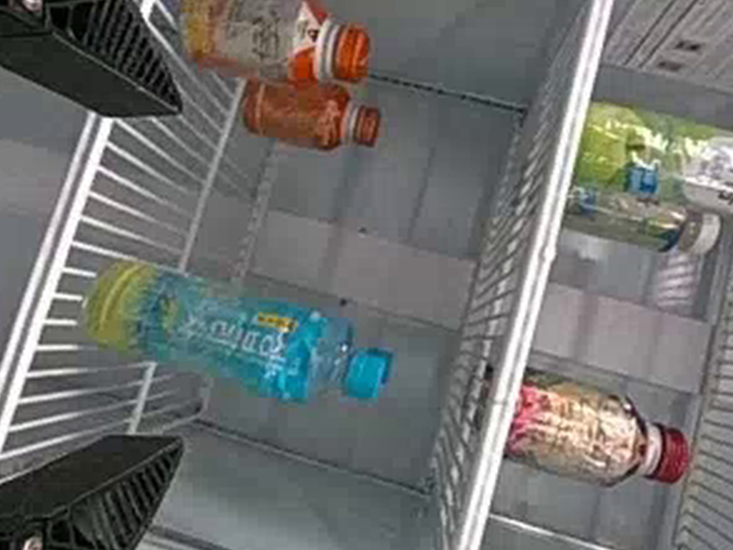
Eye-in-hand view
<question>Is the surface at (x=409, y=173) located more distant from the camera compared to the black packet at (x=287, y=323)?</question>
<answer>No black packet visible</answer>
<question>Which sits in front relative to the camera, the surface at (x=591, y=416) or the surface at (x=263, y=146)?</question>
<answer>surface at (x=591, y=416)</answer>
